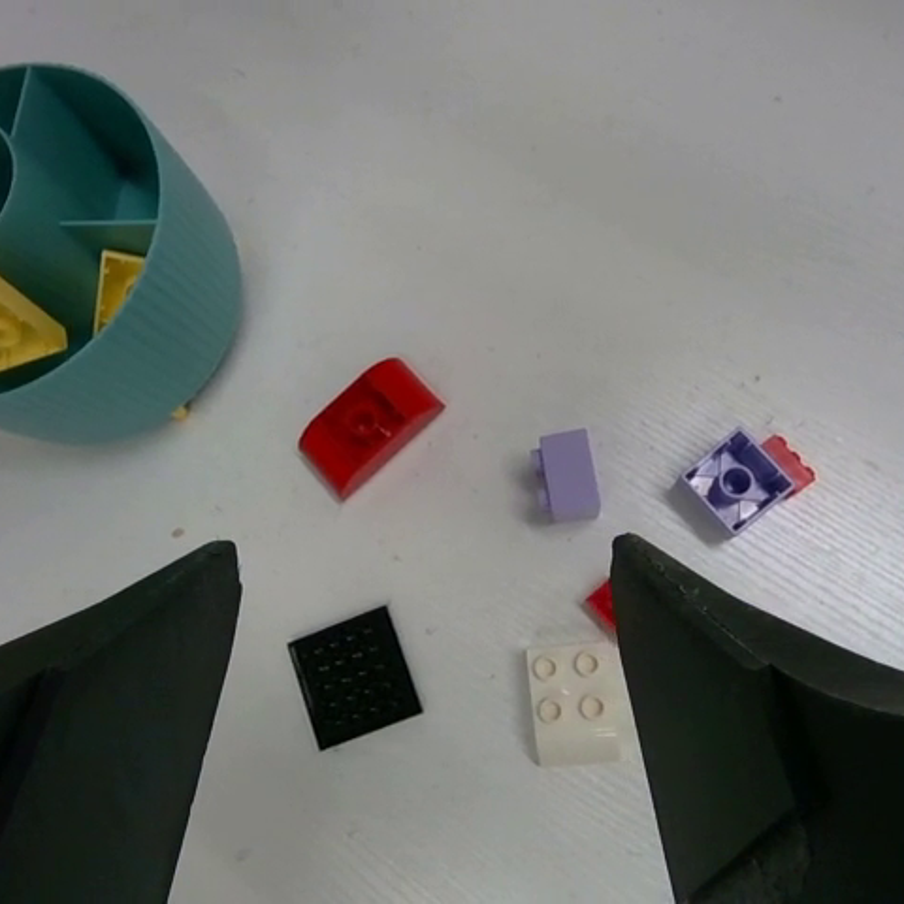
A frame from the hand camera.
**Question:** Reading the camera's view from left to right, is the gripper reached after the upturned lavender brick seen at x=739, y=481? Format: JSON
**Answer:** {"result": "no"}

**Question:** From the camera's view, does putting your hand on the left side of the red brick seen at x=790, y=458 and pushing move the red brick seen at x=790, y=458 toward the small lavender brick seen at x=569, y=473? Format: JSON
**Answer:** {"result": "no"}

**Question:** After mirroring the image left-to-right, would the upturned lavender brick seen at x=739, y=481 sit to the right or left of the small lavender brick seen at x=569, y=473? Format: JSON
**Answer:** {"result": "left"}

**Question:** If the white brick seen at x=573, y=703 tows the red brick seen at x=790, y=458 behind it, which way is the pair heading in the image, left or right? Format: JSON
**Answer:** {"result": "left"}

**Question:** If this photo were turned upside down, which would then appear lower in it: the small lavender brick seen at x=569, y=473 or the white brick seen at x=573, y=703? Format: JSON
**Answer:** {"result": "the small lavender brick"}

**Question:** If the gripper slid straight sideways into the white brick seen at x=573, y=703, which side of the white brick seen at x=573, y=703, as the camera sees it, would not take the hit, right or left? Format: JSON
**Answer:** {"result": "right"}

